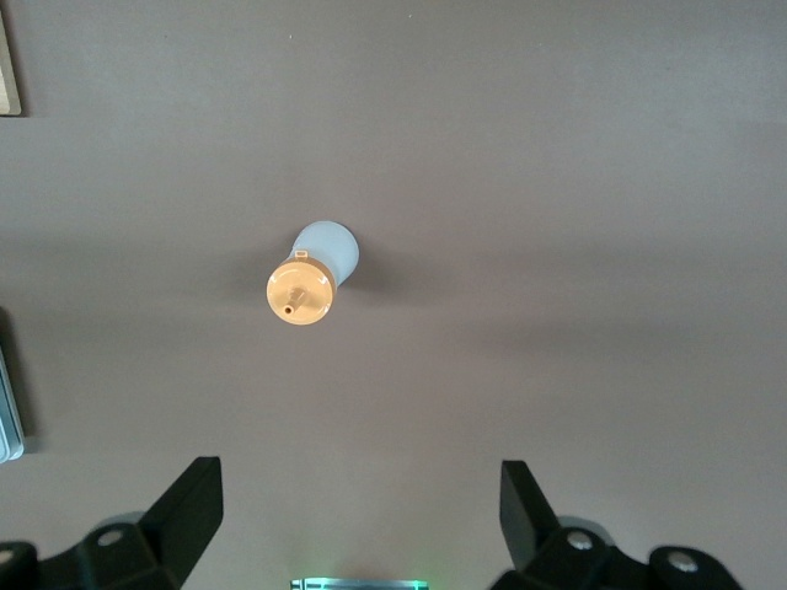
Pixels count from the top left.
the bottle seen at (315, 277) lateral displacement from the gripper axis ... 5.1 centimetres to the left
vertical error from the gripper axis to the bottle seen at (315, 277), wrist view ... 5.1 centimetres up
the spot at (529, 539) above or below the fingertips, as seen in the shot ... below
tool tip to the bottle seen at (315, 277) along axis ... 21.8 centimetres
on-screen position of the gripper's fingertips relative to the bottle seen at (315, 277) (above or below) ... below
